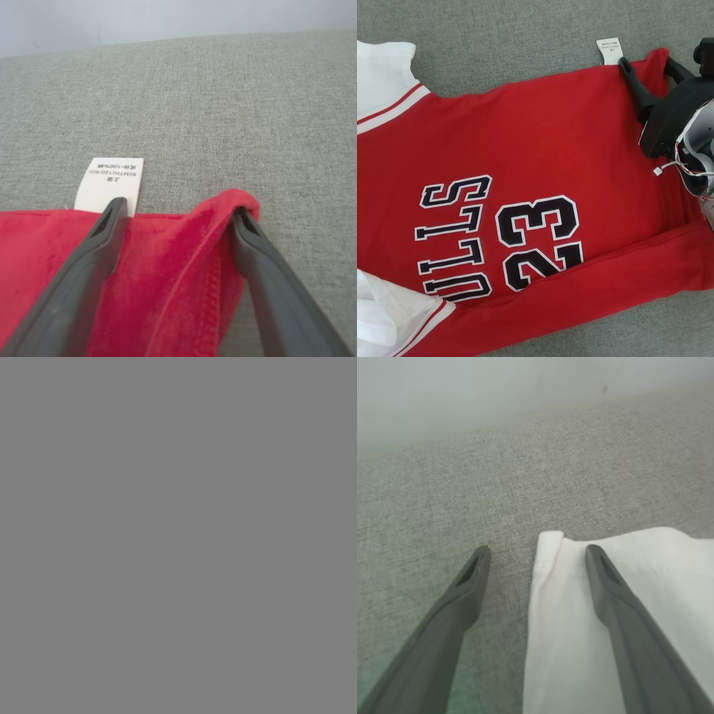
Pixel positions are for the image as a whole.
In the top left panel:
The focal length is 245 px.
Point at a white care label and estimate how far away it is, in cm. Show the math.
Location: (109, 184)
Endpoints: (81, 180), (140, 188)
Apparent size = √((140 - 81)² + (188 - 180)²) = 60 px
Real size ≈ 3.0 cm
Depth = focal length · real size / apparent size = 245 · 3.0 / 60 = 12.2 cm
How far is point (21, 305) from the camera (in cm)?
8.8
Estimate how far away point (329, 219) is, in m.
0.10
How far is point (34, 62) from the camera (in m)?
0.19
